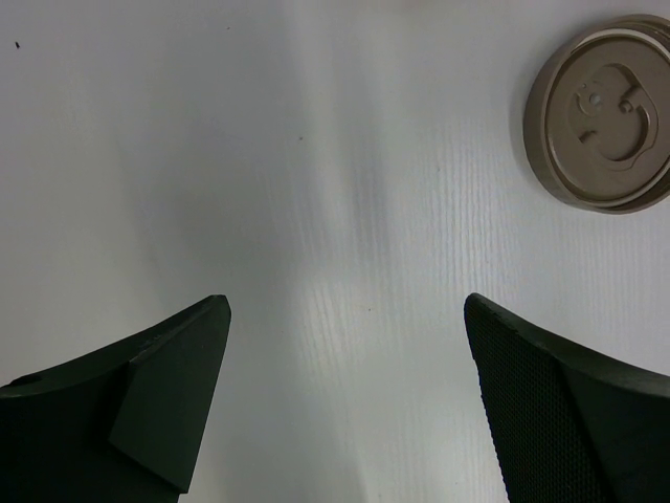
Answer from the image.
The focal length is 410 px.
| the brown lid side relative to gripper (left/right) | right |
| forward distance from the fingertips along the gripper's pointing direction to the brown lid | 14.7 centimeters |
